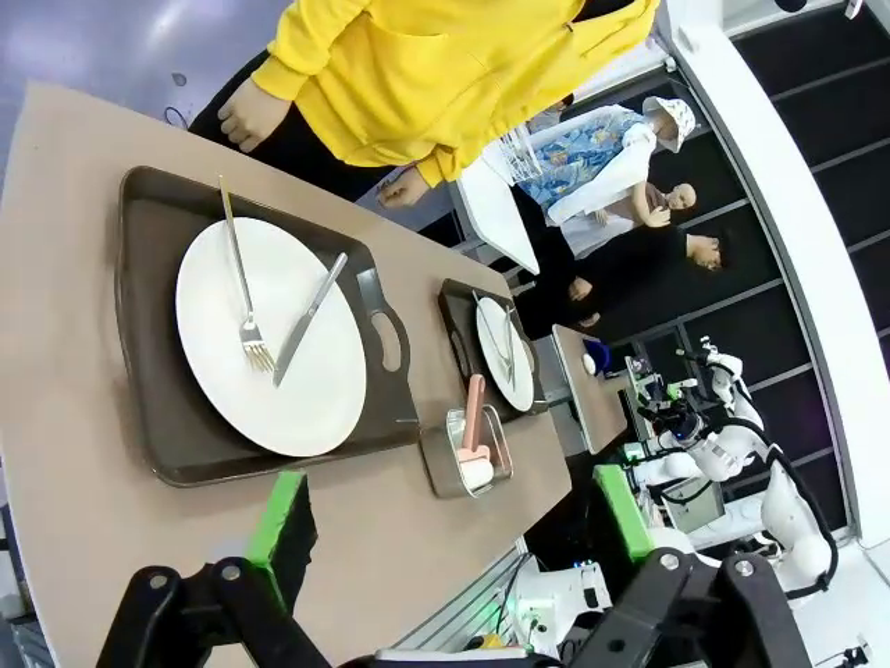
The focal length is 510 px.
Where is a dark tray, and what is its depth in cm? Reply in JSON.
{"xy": [192, 448], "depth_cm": 37.6}
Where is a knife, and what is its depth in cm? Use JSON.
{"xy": [298, 333], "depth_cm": 52.1}
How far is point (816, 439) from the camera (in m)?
3.592
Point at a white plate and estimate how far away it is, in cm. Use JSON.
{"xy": [518, 393], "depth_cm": 106.2}
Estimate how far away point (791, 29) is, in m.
3.247
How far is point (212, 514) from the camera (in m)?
0.368
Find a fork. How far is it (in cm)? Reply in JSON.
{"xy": [255, 347], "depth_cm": 46.3}
